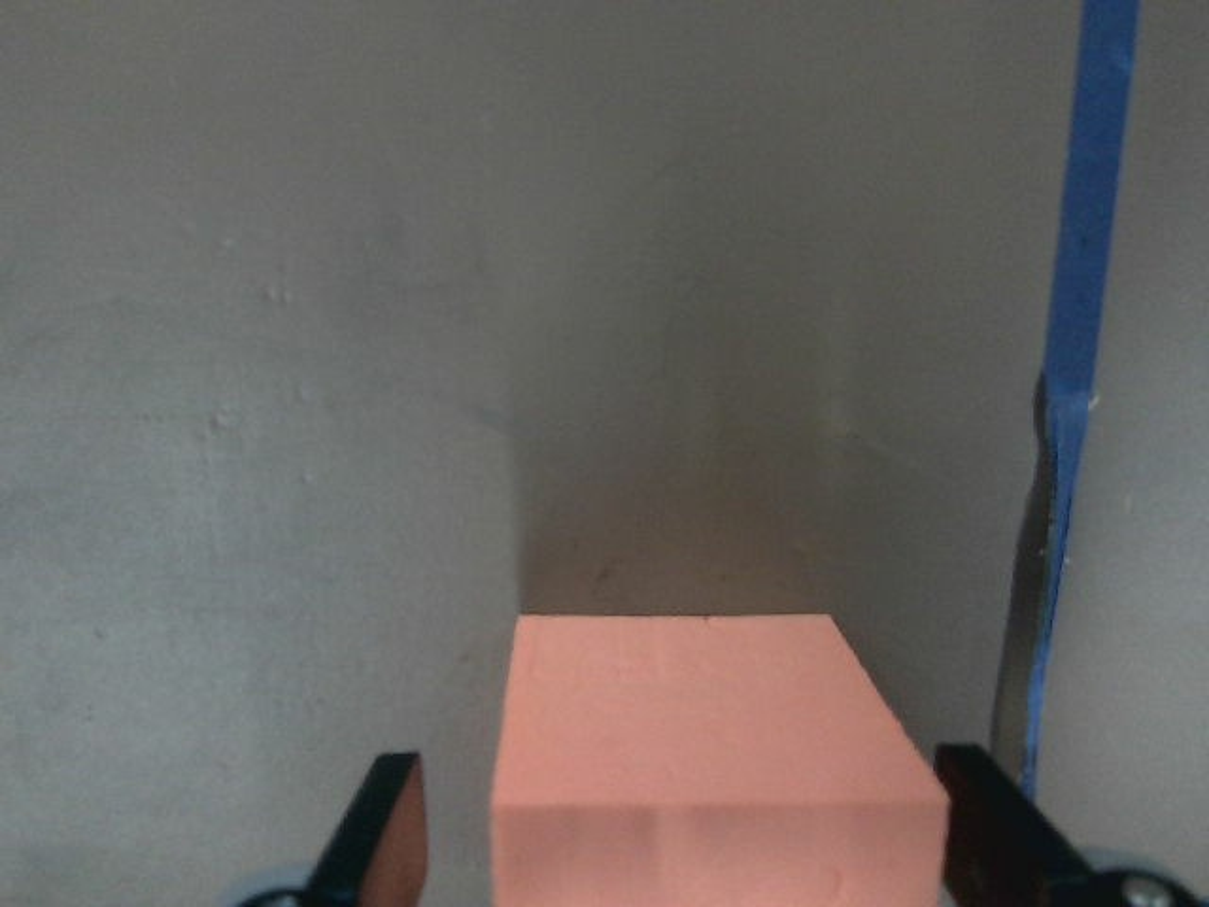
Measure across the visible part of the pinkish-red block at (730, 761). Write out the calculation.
Real span ≈ 6.0 cm
Endpoints: (497, 761), (922, 761)
Span in the image = 922 − 497 = 425 px
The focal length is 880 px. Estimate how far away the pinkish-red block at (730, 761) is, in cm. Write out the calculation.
Depth = focal length × real span / span in the image = 880 × 6.0 / 425 = 12.4 cm
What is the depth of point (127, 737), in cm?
17.5
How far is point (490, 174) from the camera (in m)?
0.152
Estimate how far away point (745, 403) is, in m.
0.164
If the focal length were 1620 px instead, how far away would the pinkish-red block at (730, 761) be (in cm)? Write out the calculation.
Depth = focal length × real span / span in the image = 1620 × 6.0 / 425 = 22.9 cm
